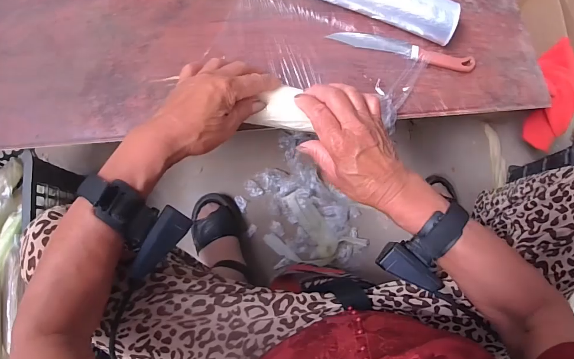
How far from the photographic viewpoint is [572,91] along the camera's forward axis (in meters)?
0.453

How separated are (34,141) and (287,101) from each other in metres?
0.366

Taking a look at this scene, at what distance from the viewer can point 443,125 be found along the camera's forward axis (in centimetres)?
71.7

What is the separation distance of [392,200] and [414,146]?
1.376 ft

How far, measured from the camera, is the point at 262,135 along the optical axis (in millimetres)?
715

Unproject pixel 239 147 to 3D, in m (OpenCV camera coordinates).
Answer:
(-0.093, -0.062, 0.714)

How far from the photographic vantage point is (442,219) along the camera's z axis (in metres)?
0.324

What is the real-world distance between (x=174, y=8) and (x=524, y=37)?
530mm

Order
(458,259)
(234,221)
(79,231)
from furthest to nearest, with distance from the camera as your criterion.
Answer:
(234,221), (458,259), (79,231)

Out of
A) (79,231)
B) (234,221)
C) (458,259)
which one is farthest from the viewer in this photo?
(234,221)

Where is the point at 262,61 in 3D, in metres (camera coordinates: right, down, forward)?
(-0.031, -0.144, 0.430)

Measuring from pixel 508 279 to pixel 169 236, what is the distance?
1.019 ft

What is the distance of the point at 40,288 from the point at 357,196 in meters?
0.298

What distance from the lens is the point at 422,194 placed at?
0.338m

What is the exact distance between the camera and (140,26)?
1.446 feet

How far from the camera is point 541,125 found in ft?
1.768

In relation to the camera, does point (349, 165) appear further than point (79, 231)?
Yes

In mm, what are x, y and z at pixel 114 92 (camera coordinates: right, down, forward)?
(-226, -107, 425)

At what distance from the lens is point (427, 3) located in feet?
1.259

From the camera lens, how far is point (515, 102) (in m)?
0.434

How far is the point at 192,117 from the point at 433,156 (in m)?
0.562

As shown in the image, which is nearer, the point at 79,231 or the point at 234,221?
the point at 79,231
